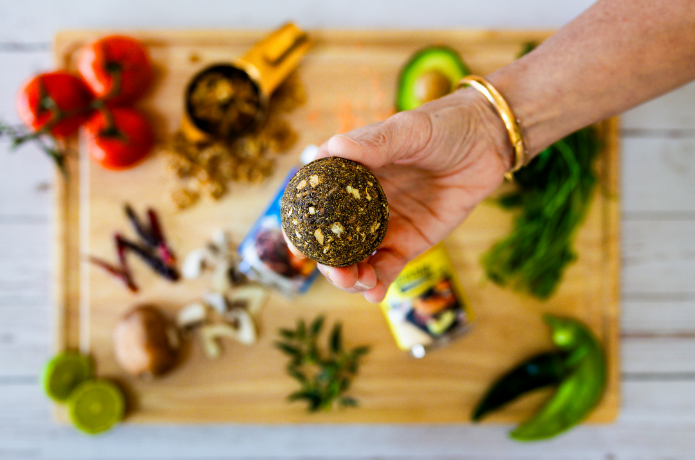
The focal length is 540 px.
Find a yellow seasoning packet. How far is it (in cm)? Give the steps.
Location: (426, 303)
Opposite edges: (416, 356), (439, 244)
Apparent size = sqrt((439 - 416)**2 + (356 - 244)**2) = 114 px
Real size ~ 9.2 cm
Distance from the camera = focal length * real size / apparent size = 540 * 9.2 / 114 = 43.6 cm
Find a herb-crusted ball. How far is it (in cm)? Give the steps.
Location: (334, 211)
Opposite edges: (302, 167), (366, 257)
Apparent size = sqrt((366 - 302)**2 + (257 - 167)**2) = 110 px
Real size ~ 6.0 cm
Distance from the camera = focal length * real size / apparent size = 540 * 6.0 / 110 = 29.5 cm
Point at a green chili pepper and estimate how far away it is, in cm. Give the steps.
Location: (571, 385)
Opposite edges: (549, 437), (588, 329)
Apparent size = sqrt((588 - 549)**2 + (437 - 329)**2) = 115 px
Real size ~ 9.7 cm
Distance from the camera = focal length * real size / apparent size = 540 * 9.7 / 115 = 45.5 cm
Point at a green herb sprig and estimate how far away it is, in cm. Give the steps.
Location: (546, 215)
Opposite edges: (513, 287), (584, 128)
Apparent size = sqrt((584 - 513)**2 + (287 - 128)**2) = 174 px
Real size ~ 14.5 cm
Distance from the camera = focal length * real size / apparent size = 540 * 14.5 / 174 = 45.0 cm
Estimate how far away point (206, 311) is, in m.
0.465
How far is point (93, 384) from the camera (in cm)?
45.7
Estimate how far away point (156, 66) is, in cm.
46.4
